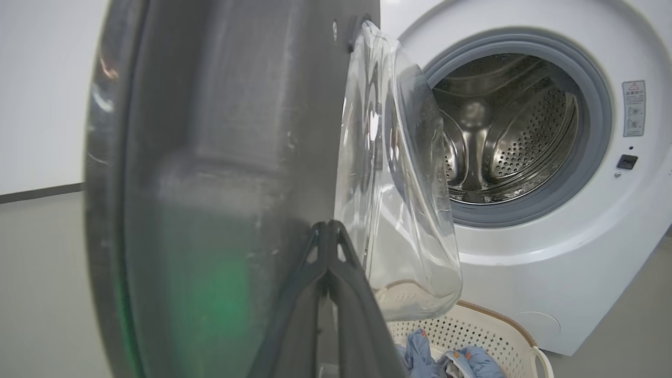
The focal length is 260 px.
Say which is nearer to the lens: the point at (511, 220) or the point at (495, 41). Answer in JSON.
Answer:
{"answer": "point at (495, 41)"}
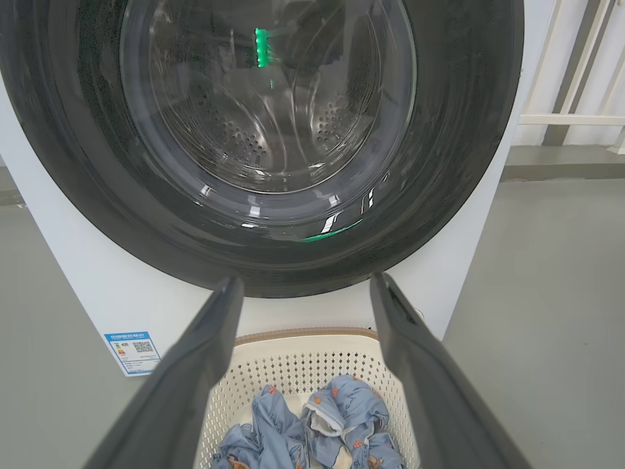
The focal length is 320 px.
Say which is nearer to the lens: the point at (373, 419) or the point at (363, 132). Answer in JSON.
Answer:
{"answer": "point at (363, 132)"}
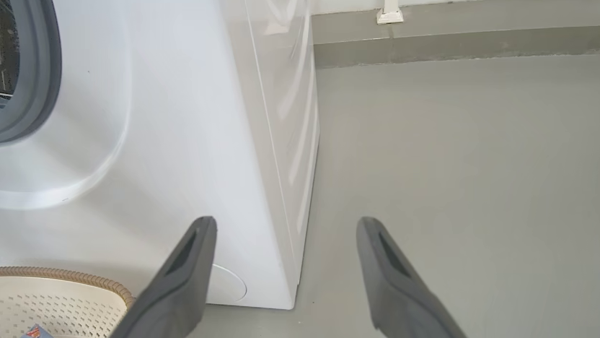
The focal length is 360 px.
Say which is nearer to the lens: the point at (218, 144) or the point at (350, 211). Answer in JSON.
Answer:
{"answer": "point at (218, 144)"}
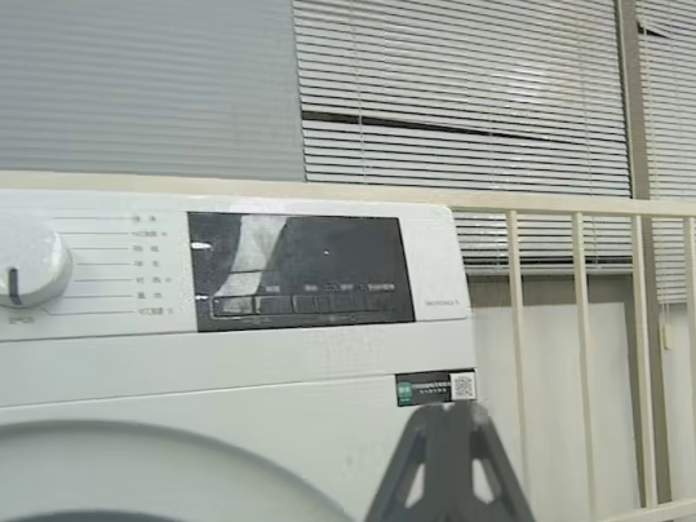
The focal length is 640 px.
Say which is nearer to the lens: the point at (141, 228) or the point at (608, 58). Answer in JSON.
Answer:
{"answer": "point at (141, 228)"}
